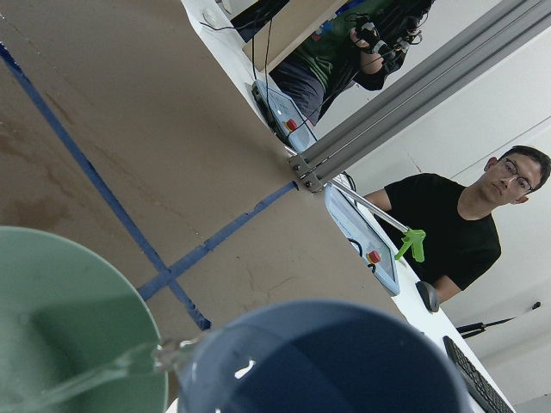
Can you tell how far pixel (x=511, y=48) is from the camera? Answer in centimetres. Estimated at 50.7 cm.
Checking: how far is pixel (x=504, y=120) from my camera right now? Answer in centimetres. 223.9 cm from the camera.
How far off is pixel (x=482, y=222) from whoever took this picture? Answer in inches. 60.8 in, roughly.
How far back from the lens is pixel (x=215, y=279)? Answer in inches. I'd say 13.0 in.
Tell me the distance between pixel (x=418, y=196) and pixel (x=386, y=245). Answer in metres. Looks like 0.543 m.
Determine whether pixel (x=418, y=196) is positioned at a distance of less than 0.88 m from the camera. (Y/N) N
